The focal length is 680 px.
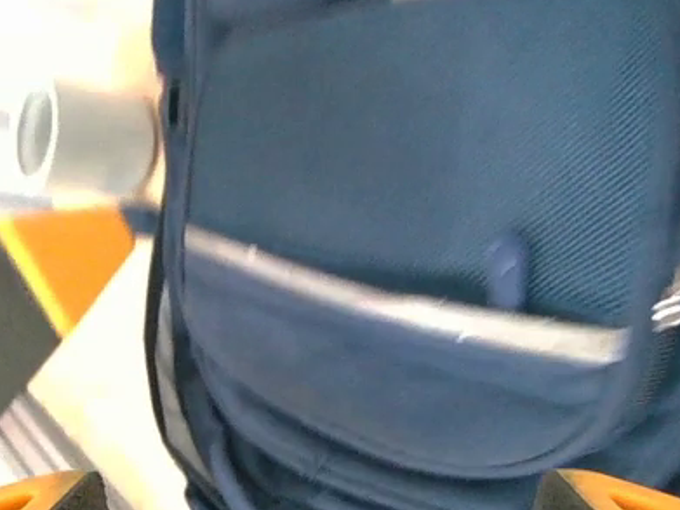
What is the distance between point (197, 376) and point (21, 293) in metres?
0.16

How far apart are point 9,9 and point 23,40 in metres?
0.03

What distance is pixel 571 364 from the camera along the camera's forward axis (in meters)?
0.18

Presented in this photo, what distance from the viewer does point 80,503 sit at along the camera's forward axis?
0.274ft

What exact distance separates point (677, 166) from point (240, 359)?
180mm

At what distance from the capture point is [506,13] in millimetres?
205

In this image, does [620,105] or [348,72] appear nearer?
[620,105]

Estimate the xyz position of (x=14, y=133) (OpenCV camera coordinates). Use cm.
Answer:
(-22.0, -8.2, 45.3)

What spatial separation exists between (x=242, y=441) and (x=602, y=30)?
0.687ft

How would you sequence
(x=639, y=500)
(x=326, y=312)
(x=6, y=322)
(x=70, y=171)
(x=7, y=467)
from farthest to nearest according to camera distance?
(x=7, y=467), (x=70, y=171), (x=326, y=312), (x=6, y=322), (x=639, y=500)

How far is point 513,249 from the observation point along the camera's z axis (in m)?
0.20

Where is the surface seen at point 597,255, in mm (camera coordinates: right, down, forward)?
(68, 0, 181)

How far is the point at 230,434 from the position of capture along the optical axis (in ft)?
0.98

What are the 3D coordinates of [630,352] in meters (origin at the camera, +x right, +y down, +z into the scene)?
(0.073, 0.025, 0.173)

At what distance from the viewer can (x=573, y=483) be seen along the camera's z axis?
0.279 ft

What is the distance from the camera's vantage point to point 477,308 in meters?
0.21

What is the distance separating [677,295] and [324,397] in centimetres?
12.3

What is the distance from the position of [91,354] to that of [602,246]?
0.43 metres

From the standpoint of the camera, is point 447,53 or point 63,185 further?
point 63,185

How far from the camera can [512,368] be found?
0.19 metres

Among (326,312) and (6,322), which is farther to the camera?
(326,312)

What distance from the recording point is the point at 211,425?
1.017 ft

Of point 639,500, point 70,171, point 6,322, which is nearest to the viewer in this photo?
point 639,500
